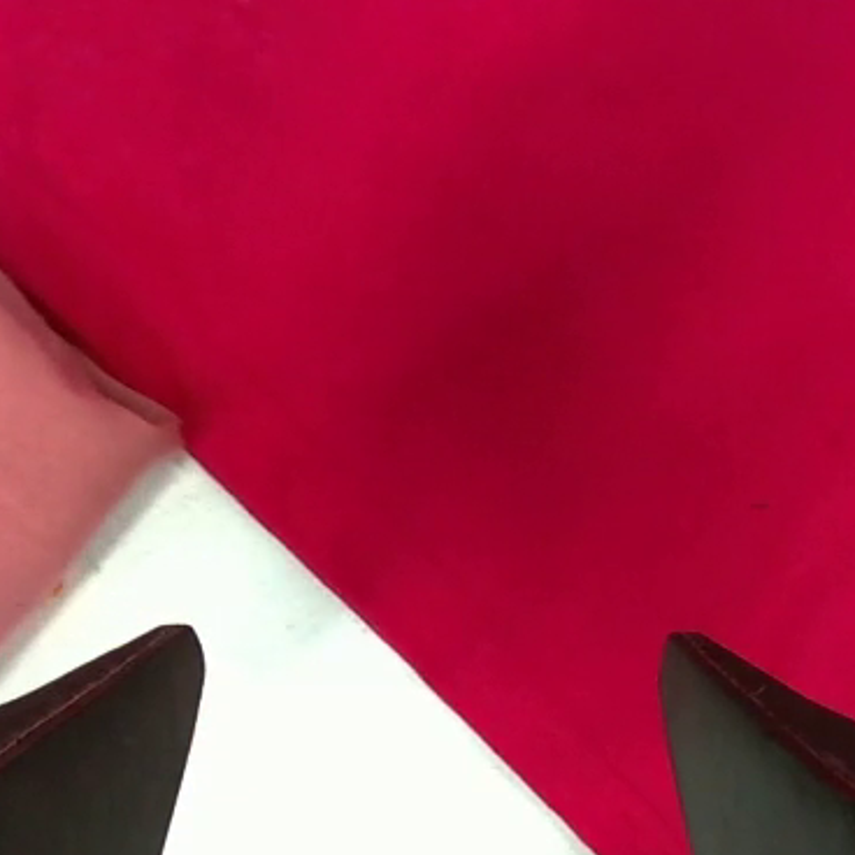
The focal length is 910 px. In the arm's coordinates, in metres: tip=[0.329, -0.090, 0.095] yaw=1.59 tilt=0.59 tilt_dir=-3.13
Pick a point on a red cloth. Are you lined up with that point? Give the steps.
Red cloth: at (607, 312)
Where the gripper would land: (441, 527)
Error right in the picture ≈ 0.038 m
Error up in the picture ≈ 0.051 m
Picture right, in the arm's axes = (cos(yaw), sin(yaw)) = (cos(1.59), sin(1.59)) = (-0.019, 1.000)
Picture up, in the arm's axes = (-sin(yaw), cos(yaw)) = (-1.000, -0.019)
Move = error right × picture right + error up × picture up = 0.038 × (-0.019, 1.000) + 0.051 × (-1.000, -0.019) = (-0.052, 0.037) m
New position = tip + move = (0.329, -0.090) + (-0.052, 0.037) = (0.277, -0.053) m
Distance to move = √((-0.052)² + 0.037²) = 0.064 m
Lined up (within 0.02 m)? 0.064 ≥ 0.02, so no
